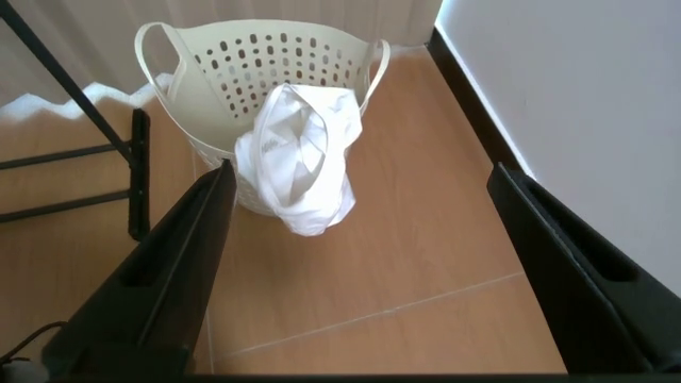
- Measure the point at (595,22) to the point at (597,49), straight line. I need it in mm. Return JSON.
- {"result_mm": 49}
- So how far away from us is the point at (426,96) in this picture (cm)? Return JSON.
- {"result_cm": 112.0}
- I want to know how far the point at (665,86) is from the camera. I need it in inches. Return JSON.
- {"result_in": 21.8}
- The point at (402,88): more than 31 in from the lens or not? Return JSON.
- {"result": true}
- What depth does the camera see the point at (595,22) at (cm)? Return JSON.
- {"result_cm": 63.9}
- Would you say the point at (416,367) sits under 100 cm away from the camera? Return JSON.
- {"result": true}
